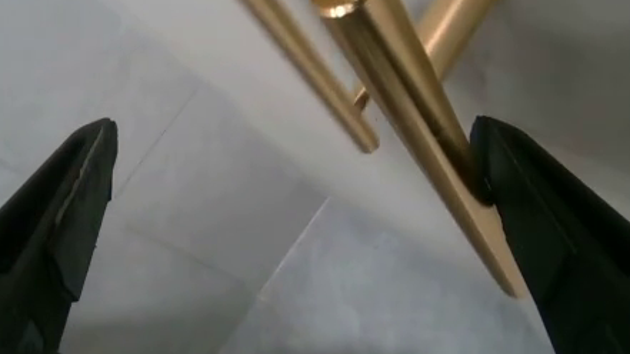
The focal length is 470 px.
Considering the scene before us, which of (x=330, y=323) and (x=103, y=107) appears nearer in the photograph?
(x=103, y=107)

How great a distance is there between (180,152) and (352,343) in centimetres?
42.2

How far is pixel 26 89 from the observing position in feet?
1.436

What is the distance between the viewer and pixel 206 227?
28.05 inches

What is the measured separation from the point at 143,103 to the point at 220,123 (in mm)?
120

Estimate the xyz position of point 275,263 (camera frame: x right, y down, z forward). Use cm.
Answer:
(-7.3, 15.4, 85.1)

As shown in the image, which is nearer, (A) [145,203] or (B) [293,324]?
(A) [145,203]

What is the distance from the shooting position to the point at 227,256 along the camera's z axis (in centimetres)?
77.0

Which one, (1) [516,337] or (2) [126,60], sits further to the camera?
(1) [516,337]

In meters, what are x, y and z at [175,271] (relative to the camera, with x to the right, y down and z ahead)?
(-0.215, 0.146, 0.715)

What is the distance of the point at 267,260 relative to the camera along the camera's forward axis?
83.7 centimetres

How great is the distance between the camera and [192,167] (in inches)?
24.76

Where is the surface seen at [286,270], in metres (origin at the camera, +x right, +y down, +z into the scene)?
(-0.055, 0.174, 0.896)

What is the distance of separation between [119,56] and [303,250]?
20.65 inches

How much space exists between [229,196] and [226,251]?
111 mm

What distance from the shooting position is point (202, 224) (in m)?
0.702

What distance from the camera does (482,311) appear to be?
28.16 inches

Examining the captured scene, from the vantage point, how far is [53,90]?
455mm

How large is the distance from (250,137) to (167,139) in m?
0.130

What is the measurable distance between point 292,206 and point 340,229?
114mm

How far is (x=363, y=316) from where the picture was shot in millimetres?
796
